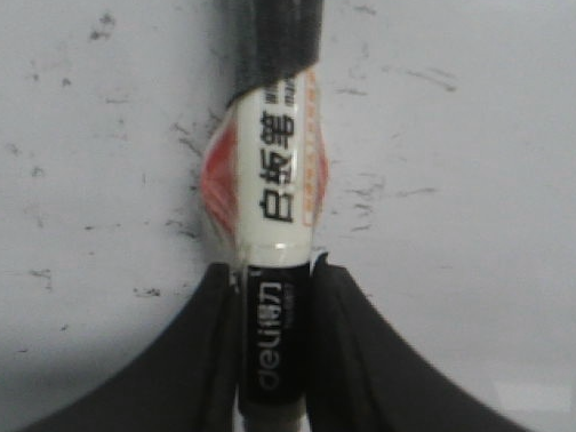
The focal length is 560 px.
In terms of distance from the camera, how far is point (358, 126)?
13.0 cm

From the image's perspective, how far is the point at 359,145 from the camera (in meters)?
0.13

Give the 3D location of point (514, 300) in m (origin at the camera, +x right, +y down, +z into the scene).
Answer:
(0.058, 0.021, 0.146)

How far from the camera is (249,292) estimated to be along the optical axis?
10.9 centimetres

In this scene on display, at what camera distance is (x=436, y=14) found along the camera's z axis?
0.397ft

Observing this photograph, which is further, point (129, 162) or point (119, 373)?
point (129, 162)

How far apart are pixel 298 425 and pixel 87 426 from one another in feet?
0.20

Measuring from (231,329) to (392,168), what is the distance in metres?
0.06

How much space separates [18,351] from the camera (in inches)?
6.15

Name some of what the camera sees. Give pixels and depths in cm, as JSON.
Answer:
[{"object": "smudged whiteboard", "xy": [508, 159], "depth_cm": 13.2}, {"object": "whiteboard marker", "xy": [278, 175], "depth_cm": 10.6}]

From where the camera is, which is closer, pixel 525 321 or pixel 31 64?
pixel 31 64

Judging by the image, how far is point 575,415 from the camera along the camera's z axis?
0.523ft

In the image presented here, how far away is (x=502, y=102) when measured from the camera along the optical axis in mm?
128

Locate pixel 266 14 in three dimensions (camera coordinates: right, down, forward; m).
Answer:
(-0.004, -0.037, 0.101)

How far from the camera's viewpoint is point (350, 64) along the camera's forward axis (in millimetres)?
125

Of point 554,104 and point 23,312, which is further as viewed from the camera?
point 23,312

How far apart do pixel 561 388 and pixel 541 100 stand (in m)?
0.08

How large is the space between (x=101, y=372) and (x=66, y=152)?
62 millimetres
